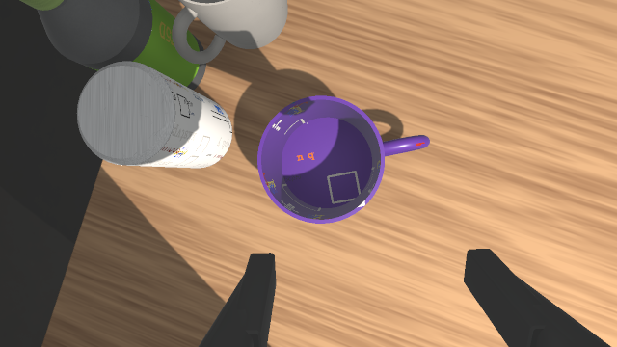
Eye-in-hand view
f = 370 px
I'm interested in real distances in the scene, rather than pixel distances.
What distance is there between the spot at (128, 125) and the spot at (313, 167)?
About 0.160 m
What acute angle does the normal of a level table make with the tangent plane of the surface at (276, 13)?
About 4 degrees
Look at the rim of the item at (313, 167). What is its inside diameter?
About 0.085 m
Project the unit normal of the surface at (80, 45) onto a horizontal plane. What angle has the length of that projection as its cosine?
About 33 degrees
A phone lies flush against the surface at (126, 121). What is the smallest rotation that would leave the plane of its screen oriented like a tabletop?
About 0 degrees
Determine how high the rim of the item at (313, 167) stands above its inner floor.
About 0.073 m
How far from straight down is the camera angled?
About 6 degrees
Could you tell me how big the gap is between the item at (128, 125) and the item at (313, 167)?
About 0.045 m
